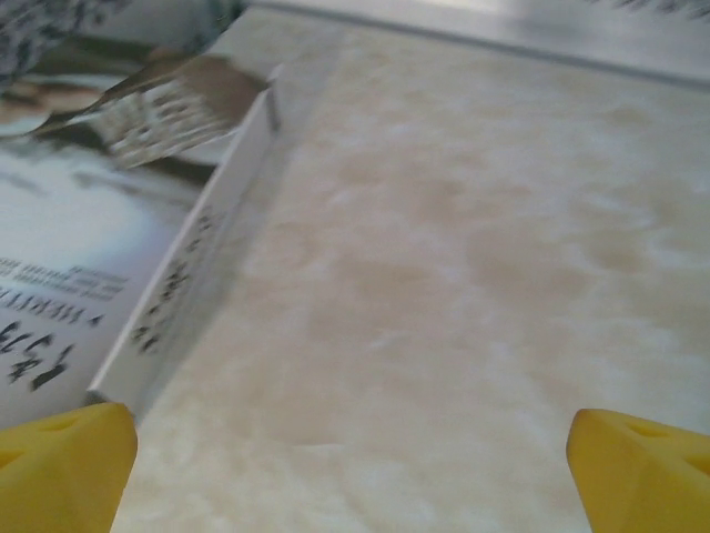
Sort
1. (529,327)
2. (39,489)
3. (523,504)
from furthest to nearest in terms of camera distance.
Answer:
1. (529,327)
2. (523,504)
3. (39,489)

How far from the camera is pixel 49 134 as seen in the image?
0.880 ft

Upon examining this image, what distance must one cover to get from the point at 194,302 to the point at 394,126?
200mm

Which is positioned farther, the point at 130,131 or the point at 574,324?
the point at 130,131

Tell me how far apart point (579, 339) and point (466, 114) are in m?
0.196

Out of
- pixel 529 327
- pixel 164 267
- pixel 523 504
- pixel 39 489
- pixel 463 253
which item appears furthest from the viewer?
pixel 463 253

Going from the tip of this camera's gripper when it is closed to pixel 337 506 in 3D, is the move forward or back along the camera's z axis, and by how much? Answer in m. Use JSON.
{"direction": "forward", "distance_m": 0.097}

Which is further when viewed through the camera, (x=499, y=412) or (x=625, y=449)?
(x=499, y=412)

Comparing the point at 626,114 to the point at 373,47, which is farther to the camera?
the point at 373,47

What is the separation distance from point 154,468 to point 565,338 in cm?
21.8

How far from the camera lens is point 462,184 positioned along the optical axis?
301 millimetres

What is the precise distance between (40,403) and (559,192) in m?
0.316

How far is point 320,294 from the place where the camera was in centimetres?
25.2

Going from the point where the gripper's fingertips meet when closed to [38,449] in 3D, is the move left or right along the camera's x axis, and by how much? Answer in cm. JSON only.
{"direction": "left", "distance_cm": 5.1}

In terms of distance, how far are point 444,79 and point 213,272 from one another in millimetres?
257

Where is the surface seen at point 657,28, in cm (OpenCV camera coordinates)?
(26.8, -20.9, 37.3)

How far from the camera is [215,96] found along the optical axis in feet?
0.956

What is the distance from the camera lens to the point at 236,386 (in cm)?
22.1

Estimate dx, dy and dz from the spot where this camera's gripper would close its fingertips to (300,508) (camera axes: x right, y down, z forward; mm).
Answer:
(-22, 70, 97)

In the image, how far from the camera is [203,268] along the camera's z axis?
0.256m

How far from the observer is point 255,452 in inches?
8.03

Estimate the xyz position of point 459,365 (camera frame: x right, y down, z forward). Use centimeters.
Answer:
(5.9, 5.0, 22.8)

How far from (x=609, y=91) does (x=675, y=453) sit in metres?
0.383

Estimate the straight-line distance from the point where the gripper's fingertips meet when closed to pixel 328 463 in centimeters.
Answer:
12.1

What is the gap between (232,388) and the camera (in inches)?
8.69

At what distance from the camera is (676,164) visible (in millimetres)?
314

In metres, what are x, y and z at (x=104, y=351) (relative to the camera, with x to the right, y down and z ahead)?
(-0.107, 0.036, 0.190)
